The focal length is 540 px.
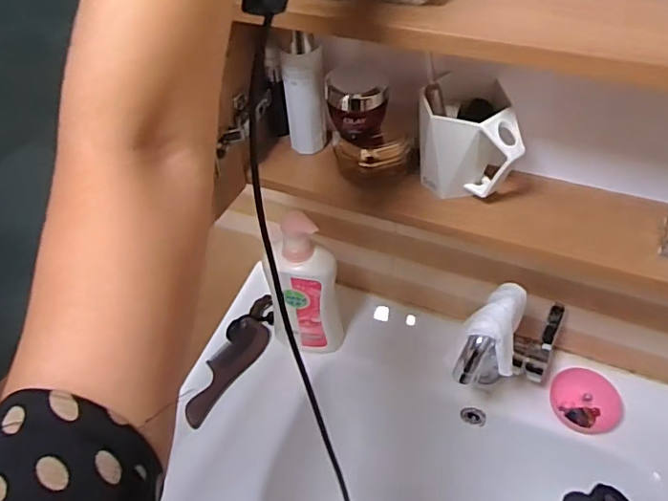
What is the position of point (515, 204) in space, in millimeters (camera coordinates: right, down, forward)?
(187, -48, 572)

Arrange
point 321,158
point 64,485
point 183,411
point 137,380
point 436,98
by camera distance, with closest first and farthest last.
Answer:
point 64,485
point 137,380
point 436,98
point 321,158
point 183,411

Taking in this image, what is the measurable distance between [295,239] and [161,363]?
1.522 feet

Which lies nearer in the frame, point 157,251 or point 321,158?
point 157,251

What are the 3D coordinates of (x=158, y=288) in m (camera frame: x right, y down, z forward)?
(-0.075, 0.016, 0.224)

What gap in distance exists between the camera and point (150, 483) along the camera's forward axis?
0.705 ft

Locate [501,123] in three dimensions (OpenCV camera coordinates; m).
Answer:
(0.149, -0.114, 0.496)

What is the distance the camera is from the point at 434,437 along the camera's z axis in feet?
2.744

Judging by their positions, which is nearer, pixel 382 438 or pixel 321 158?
pixel 321 158

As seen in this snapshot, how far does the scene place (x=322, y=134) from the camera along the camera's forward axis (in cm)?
61.6

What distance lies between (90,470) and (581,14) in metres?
0.436

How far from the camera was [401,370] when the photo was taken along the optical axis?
842mm

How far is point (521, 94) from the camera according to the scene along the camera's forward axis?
54.4cm

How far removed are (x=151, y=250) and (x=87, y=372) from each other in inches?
2.17

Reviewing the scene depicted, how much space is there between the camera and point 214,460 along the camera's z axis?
29.80 inches

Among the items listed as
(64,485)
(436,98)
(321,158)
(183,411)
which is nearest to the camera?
(64,485)

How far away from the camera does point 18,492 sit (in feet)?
0.611

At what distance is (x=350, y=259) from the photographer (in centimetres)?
87.0

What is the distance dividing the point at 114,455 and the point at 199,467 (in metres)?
0.594

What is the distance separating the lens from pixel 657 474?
0.724 metres

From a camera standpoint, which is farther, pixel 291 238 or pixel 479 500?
pixel 479 500

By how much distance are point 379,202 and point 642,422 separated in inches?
19.79

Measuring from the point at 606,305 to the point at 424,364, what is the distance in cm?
26.5
